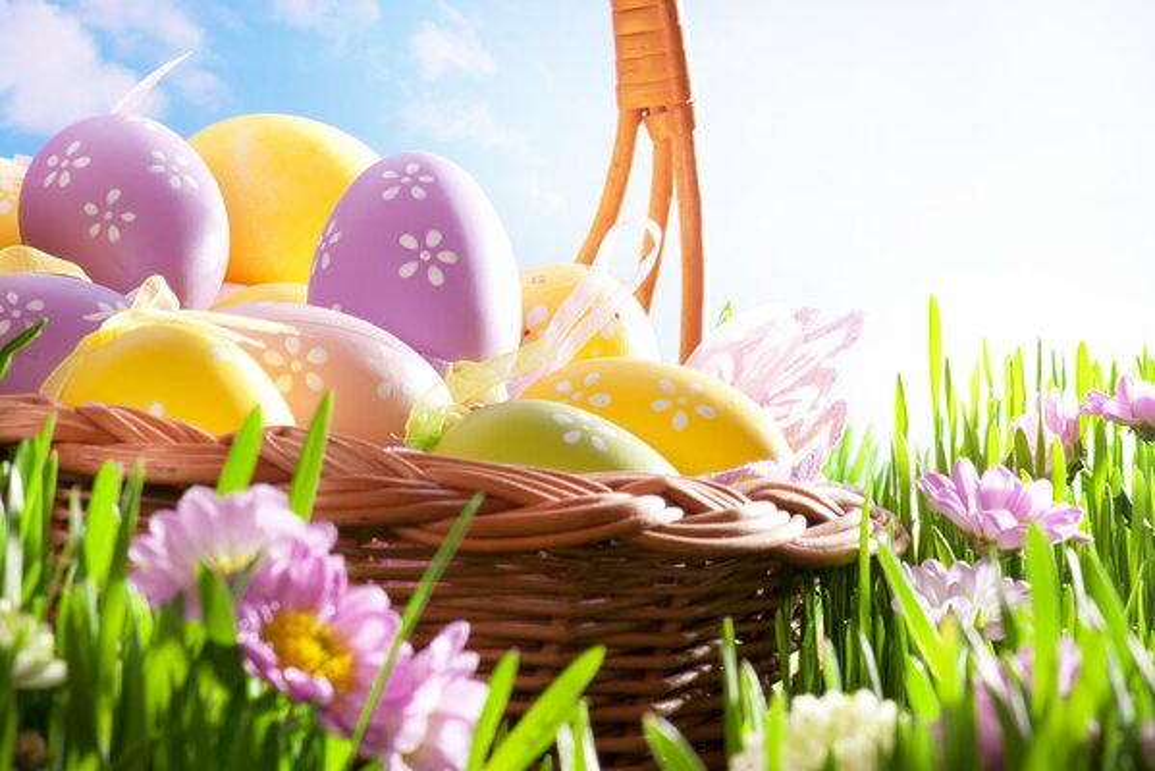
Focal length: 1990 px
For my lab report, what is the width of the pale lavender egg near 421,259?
My estimate is 0.042 m.
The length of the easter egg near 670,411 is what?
Approximately 0.057 m.
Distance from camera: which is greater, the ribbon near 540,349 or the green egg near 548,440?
The ribbon.
